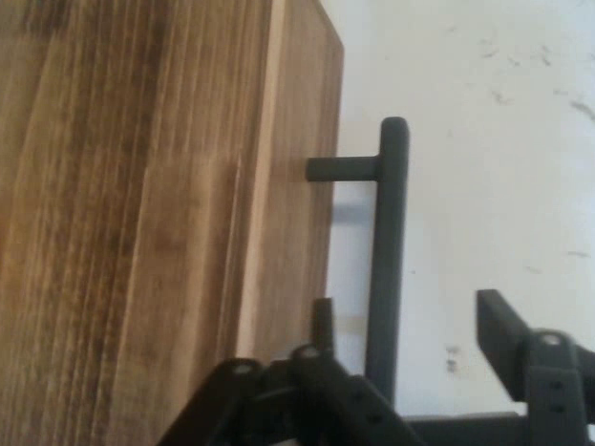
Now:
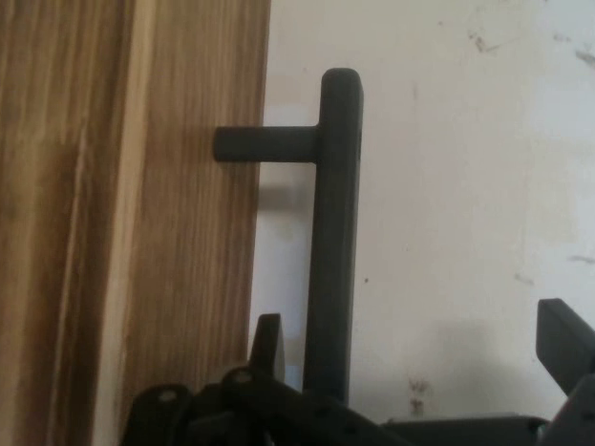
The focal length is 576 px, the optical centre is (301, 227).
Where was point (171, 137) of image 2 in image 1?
[284, 161]
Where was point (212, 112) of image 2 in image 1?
[306, 147]
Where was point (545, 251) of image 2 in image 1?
[549, 249]
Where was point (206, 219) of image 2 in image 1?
[301, 219]
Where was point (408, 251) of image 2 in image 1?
[445, 250]
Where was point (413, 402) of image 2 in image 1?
[448, 361]
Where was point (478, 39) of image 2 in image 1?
[498, 95]
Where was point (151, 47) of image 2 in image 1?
[275, 106]
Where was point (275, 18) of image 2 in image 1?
[346, 82]
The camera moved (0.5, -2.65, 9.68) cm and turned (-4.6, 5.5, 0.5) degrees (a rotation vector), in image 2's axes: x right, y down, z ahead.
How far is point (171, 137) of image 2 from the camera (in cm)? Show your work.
In image 1: (284, 161)
Lens distortion: small
With the camera's turn undone = (284, 161) rotated by (4.6, -5.5, -0.5) degrees = (227, 113)
Disparity in x = 227 - 171 = 56 px
Pixels from centre = 227 - 301 = -74 px
Depth = (focal length × move right - pixels from centre × move ahead) / disparity = (576 × 0.5 - (-74) × 9.68) / 56 = (288 - (-716.32)) / 56 = 1004.32 / 56 = 17.9 cm
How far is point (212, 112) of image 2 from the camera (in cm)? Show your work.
In image 1: (306, 147)
Lens distortion: small
With the camera's turn undone = (306, 147) rotated by (4.6, -5.5, -0.5) degrees = (249, 99)
Disparity in x = 249 - 212 = 37 px
Pixels from centre = 249 - 301 = -52 px
Depth = (focal length × move right - pixels from centre × move ahead) / disparity = (576 × 0.5 - (-52) × 9.68) / 37 = (288 - (-503.36)) / 37 = 791.36 / 37 = 21.4 cm
